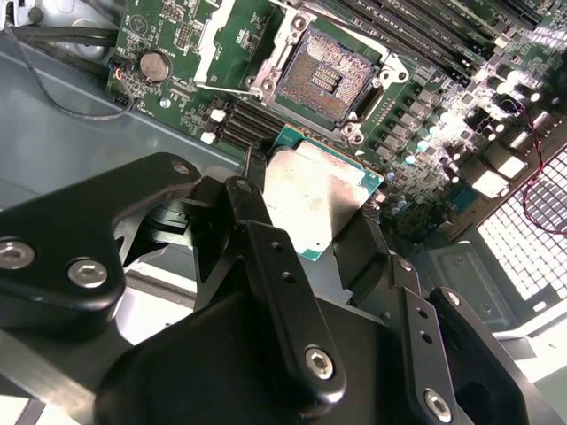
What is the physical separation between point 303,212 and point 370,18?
0.159 m

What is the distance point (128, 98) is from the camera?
265 mm

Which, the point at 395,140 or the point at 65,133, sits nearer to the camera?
the point at 65,133

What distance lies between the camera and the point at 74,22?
25.4 cm

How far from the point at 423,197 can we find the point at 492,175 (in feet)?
0.198

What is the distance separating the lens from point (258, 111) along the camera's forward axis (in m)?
0.269

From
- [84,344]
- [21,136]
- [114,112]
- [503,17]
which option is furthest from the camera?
[114,112]

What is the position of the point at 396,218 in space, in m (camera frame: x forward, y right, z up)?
(0.326, 0.106, -0.007)

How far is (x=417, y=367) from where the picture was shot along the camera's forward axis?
0.075 meters

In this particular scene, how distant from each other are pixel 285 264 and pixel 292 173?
0.060 m

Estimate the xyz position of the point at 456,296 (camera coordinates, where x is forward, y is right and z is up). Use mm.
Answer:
(114, 57, -28)

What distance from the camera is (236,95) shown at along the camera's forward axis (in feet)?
0.867

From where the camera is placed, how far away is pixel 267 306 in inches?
2.79

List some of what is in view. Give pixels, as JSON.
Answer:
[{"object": "cpu cover", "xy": [216, 45]}]

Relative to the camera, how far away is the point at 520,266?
0.773 ft

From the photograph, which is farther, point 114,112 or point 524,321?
point 114,112

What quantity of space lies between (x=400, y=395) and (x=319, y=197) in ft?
0.278

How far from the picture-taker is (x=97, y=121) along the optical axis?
0.797ft
